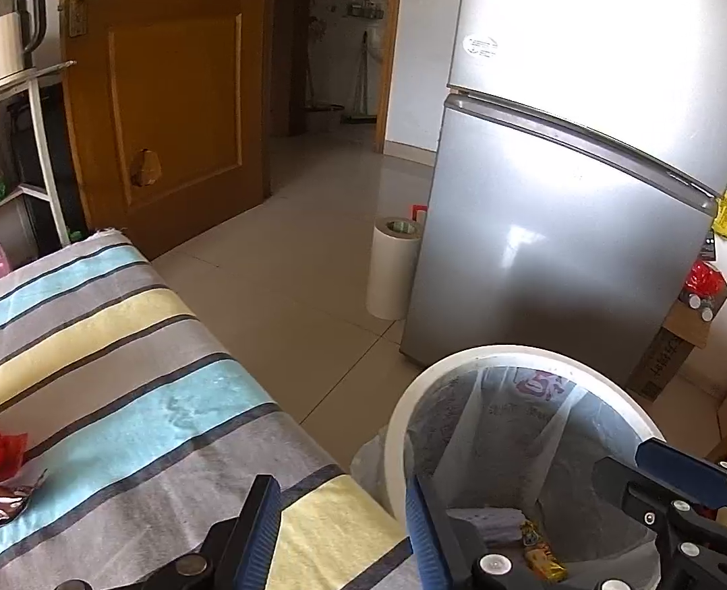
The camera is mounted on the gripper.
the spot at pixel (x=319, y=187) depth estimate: 195.0 centimeters
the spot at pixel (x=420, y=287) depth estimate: 84.9 centimeters
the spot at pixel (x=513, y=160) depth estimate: 62.4 centimeters
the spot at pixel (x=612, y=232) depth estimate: 58.0 centimeters
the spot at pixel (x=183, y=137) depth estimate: 123.0 centimeters
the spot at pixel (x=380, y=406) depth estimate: 87.0 centimeters
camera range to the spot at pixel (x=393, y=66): 227.9 centimeters
